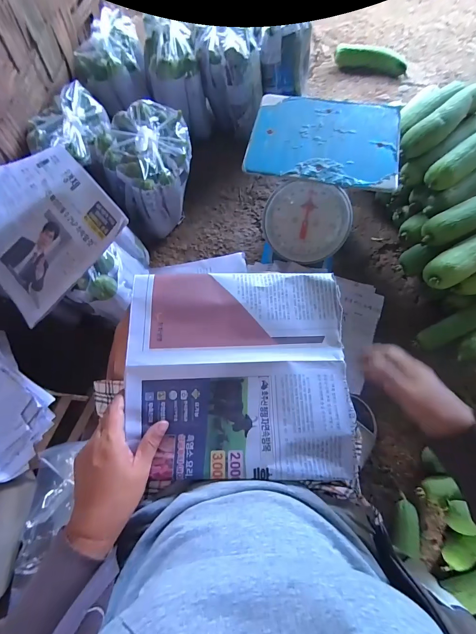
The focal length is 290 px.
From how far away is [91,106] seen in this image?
0.764 meters

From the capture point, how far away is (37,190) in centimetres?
62.8

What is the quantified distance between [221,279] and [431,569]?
26.47 inches

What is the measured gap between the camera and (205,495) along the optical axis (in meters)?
0.317

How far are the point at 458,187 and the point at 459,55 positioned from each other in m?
0.921

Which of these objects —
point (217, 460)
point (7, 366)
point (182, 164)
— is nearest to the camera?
point (217, 460)

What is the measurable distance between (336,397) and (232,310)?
171 millimetres

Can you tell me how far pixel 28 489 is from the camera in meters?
0.582

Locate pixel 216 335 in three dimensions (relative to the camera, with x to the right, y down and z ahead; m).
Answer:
(-0.029, 0.025, 0.383)

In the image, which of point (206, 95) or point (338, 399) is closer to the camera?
point (338, 399)

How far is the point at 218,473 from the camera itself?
0.329 metres

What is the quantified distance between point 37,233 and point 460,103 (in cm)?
95.6

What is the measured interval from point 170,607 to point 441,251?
741 mm

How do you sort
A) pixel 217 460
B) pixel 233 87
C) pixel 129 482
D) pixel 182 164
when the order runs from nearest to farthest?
pixel 129 482 < pixel 217 460 < pixel 182 164 < pixel 233 87

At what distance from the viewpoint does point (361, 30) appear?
1.213 meters

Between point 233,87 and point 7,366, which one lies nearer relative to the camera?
point 7,366

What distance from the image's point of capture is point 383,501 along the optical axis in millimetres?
603

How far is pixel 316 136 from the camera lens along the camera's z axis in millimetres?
608

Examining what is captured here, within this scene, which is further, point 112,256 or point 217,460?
point 112,256

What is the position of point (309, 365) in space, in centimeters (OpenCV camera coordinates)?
(9.1, 6.1, 36.8)

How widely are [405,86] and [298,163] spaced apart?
0.866m

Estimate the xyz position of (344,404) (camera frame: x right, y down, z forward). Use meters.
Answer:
(0.131, 0.107, 0.359)

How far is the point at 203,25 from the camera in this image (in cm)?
81.2
